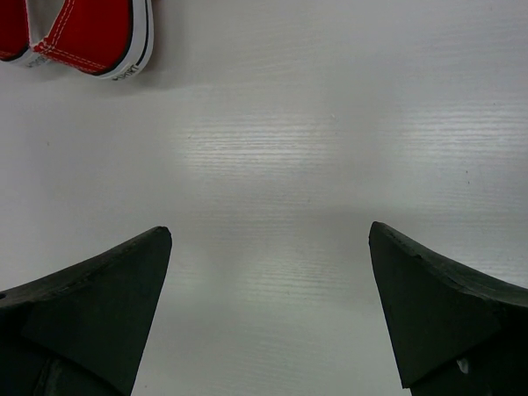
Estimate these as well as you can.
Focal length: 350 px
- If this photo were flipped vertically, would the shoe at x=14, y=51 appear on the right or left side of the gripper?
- Left.
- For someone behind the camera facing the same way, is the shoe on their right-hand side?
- No.
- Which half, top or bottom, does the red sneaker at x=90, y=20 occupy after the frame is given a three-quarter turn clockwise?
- Bottom.
